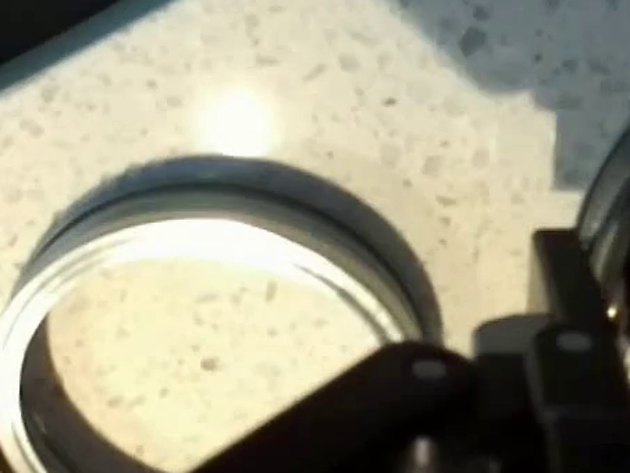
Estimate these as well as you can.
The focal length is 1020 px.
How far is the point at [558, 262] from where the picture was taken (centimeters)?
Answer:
About 15.2 centimeters
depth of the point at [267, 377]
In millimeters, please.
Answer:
About 218 millimeters
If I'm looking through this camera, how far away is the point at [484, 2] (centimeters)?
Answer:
About 17.6 centimeters
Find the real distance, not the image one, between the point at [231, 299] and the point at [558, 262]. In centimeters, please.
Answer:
About 7.9 centimeters
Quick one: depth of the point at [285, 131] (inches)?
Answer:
About 7.5 inches
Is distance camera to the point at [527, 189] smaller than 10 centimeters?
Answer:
No
